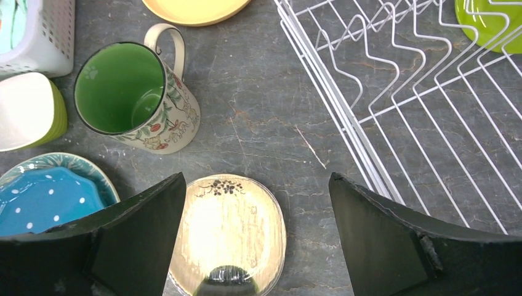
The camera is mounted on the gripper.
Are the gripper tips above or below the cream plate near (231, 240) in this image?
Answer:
above
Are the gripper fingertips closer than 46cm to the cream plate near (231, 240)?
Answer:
yes
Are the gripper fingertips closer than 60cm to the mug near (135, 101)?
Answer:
yes
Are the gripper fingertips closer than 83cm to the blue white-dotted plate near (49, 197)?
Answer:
yes
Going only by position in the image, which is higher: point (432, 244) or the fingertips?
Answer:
the fingertips
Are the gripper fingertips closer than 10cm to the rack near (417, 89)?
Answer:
no
